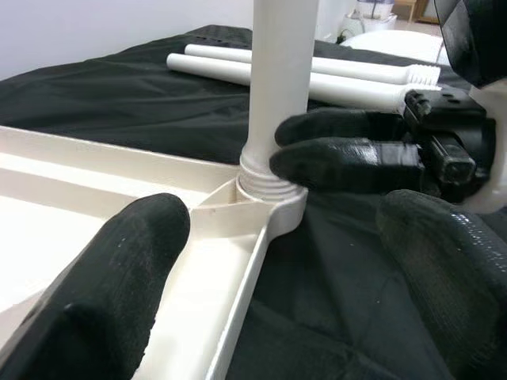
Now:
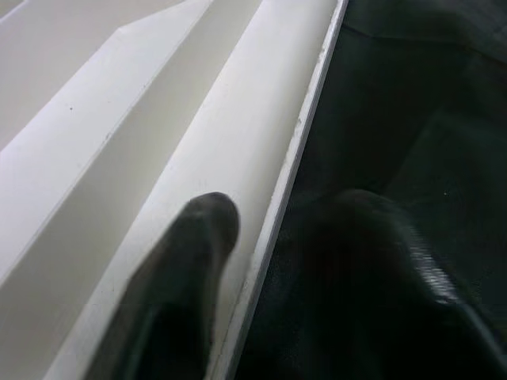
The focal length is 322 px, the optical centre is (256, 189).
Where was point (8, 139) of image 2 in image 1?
out of view
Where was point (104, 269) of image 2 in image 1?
out of view
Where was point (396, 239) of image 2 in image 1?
on the gripper
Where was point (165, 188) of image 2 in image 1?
out of view
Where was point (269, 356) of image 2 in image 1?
out of view
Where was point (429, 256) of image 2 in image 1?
on the gripper
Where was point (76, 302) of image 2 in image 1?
out of view
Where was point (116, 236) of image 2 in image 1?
out of view
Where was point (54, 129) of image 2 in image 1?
out of view
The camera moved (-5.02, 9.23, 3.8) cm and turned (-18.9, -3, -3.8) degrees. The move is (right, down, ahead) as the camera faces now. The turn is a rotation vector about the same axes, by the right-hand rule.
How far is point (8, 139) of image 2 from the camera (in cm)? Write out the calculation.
Same point in image 1: out of view, so can't triangulate
Depth ≈ 18.1 cm
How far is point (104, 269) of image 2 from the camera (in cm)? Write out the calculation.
Same point in image 1: out of view, so can't triangulate
Depth ≈ 12.2 cm
